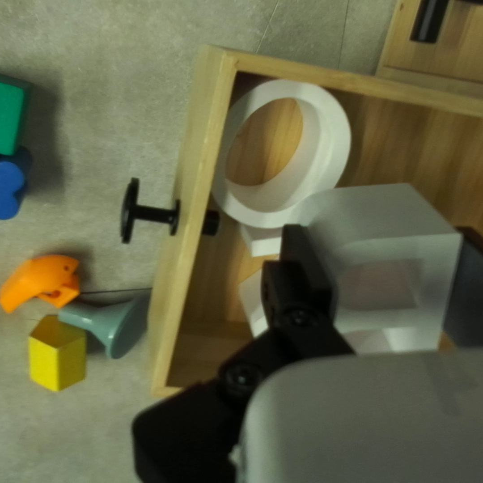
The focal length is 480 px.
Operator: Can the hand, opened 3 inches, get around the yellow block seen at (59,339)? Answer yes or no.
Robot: Yes
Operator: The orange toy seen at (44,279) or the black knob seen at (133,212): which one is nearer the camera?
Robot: Closer: the black knob
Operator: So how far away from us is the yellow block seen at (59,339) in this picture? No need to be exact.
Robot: The depth is 13 inches.
